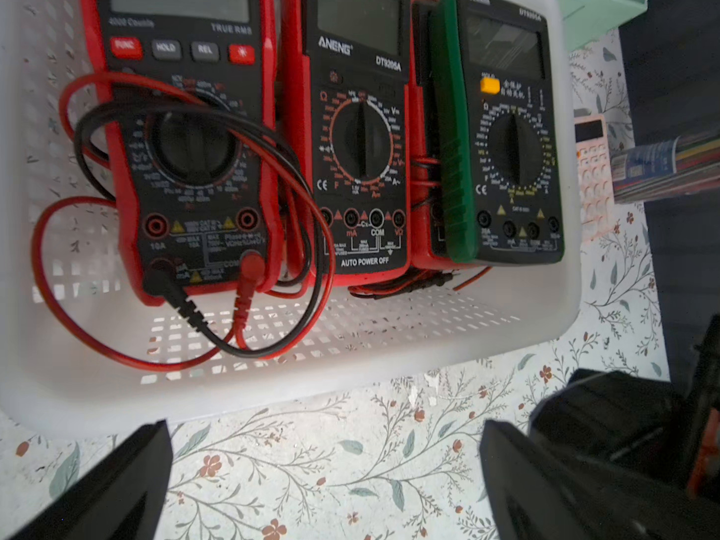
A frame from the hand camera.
Query: Please report the left/right offset of the white perforated plastic basket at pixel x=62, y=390 from the gripper.
a: 0.103 m to the left
b: 0.103 m to the right
Result: a
Query: From the tips of the fingers, how far is it to the green multimeter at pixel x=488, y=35?
a: 0.249 m
b: 0.125 m
c: 0.063 m
d: 0.032 m
Result: a
Query: Estimate the left/right move needed to align the gripper with the red meter at pixel x=346, y=5.
Result: 0.015 m to the right.
Query: which way in the cam pic up or down so the jaws face the red meter at pixel x=346, y=5
a: down
b: up
Result: b
